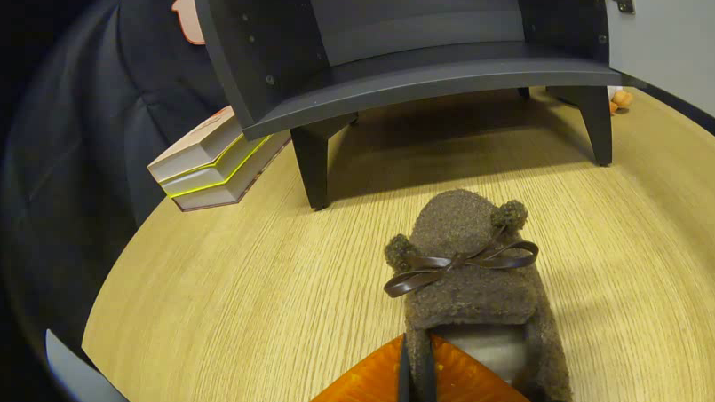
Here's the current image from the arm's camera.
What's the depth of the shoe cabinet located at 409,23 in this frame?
353 millimeters.
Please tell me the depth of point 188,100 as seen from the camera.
696 millimeters.
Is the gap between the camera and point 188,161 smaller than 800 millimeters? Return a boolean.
True
